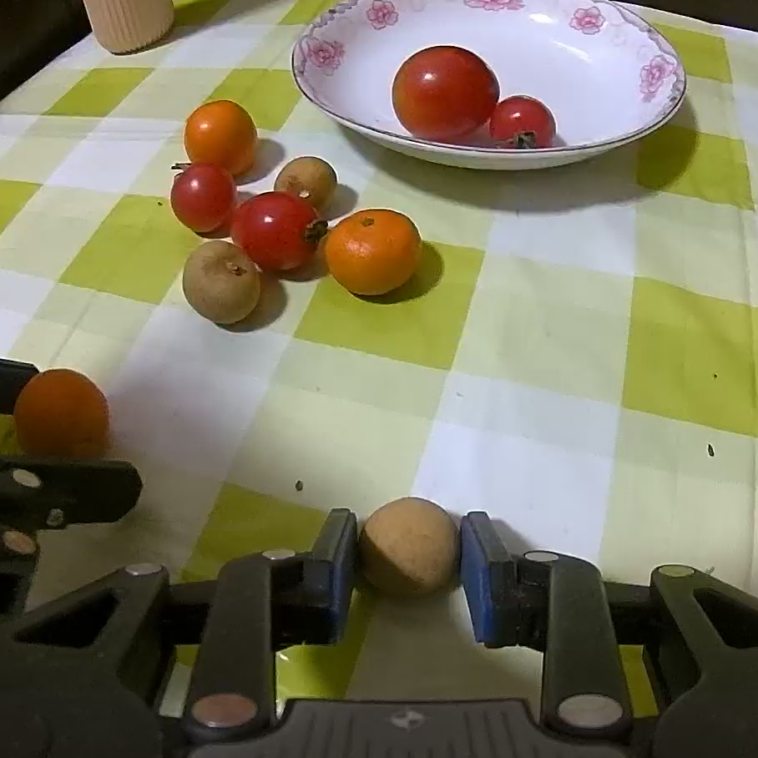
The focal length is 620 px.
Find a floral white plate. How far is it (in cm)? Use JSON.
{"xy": [568, 36], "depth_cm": 29.1}
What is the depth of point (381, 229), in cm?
20.3
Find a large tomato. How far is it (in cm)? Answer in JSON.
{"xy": [443, 93], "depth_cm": 22.6}
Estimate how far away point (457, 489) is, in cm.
17.7
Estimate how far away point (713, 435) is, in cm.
18.0
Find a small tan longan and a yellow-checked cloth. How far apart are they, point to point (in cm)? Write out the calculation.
Small tan longan: pixel (407, 544), depth ≈ 13.2 cm
Yellow-checked cloth: pixel (651, 346), depth ≈ 20.0 cm
Difference in the image plane ≈ 9.5 cm
Depth difference = 20.0 - 13.2 = 6.8 cm
Total distance = √(difference in the image plane² + depth difference²) = √(9.5² + 6.8²) = 11.7 cm
